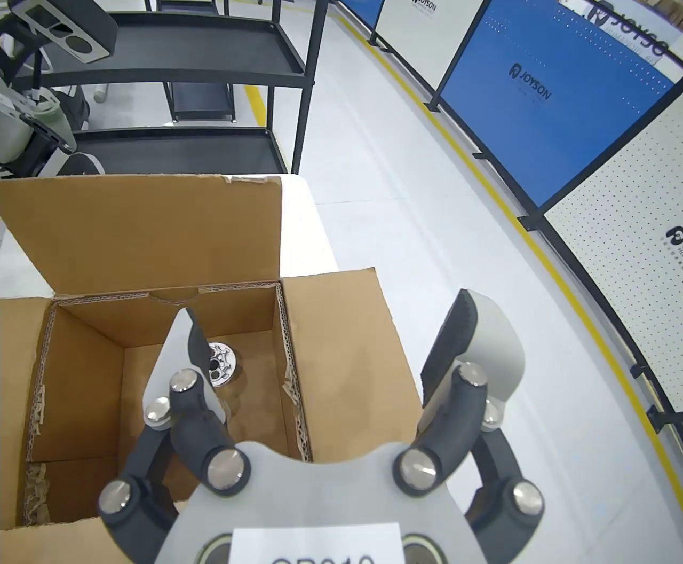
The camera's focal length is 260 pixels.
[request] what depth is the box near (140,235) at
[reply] ~0.23 meters
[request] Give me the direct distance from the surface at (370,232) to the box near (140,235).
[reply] ~1.24 meters
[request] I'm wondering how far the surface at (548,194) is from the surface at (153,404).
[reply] ~2.39 meters
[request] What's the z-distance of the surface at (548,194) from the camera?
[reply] ~1.72 meters
